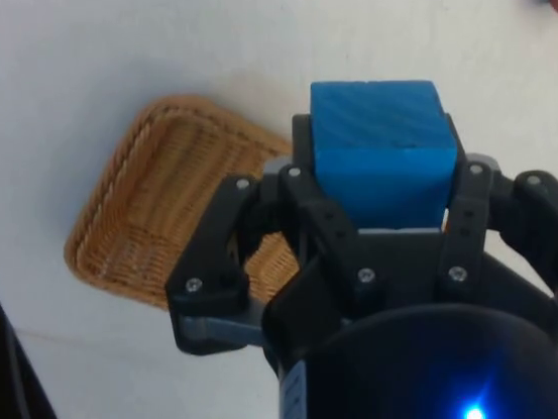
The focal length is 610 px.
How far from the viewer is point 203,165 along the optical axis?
487 mm

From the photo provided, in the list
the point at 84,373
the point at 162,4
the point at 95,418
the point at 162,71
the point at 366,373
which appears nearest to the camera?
the point at 366,373

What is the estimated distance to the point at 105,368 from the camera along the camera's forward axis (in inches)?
26.75

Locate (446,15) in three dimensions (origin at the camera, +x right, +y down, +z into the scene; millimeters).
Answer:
(115, -133, 425)

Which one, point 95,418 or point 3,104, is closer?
point 3,104

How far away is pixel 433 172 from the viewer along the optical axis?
18.1cm

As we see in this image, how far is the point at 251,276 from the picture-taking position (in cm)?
56.8

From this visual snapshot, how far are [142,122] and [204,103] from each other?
0.138ft

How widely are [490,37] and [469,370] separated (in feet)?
1.244

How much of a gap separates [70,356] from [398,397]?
62.5cm

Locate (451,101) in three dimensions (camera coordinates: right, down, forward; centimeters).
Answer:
(13.1, -8.2, 46.8)

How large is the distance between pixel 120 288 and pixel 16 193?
121 mm

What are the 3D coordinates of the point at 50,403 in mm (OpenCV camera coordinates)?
(-265, 226, 722)

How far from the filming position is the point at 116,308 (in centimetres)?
61.8

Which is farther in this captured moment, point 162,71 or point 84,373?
point 84,373

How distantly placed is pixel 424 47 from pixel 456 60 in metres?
0.026

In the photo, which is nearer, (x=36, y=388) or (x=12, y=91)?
(x=12, y=91)

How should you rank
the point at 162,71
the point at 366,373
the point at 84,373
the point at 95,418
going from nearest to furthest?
the point at 366,373 → the point at 162,71 → the point at 84,373 → the point at 95,418

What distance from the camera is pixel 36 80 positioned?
456 mm

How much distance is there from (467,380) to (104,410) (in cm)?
70.3

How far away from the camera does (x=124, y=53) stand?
443 mm

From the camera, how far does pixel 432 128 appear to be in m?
0.186

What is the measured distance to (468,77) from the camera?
0.455m
